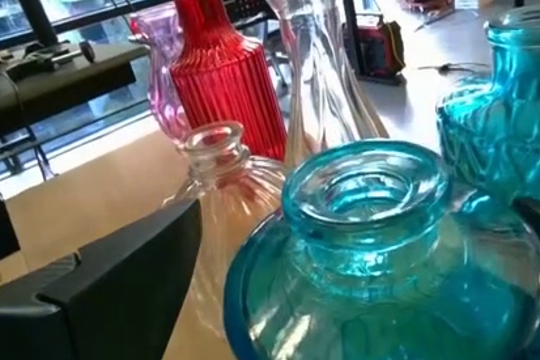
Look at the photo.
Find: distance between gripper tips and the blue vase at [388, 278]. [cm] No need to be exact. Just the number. 3
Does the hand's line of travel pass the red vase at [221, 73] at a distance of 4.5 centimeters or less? No
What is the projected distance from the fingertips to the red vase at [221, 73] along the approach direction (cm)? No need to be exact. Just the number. 15
